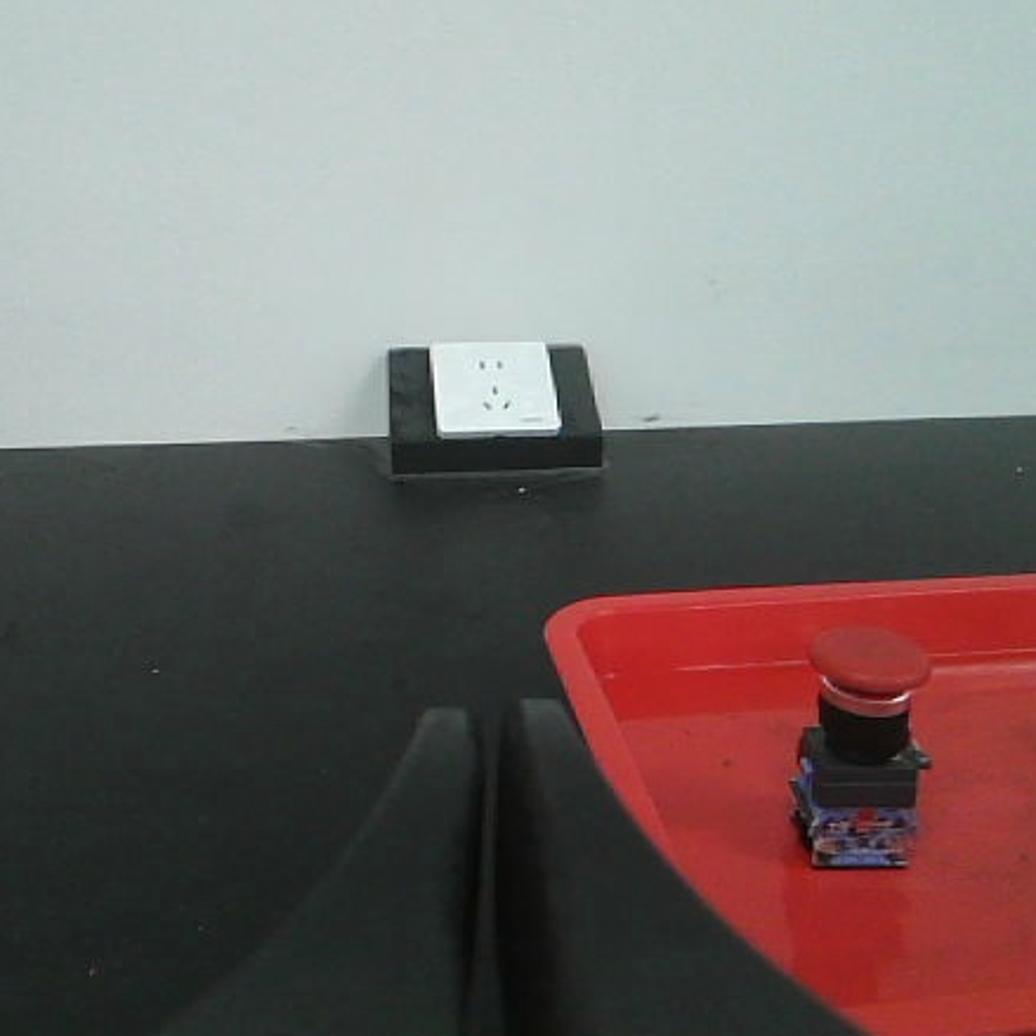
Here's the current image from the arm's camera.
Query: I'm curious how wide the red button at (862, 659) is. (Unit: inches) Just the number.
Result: 1.5
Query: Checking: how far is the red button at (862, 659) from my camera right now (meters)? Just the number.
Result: 0.385
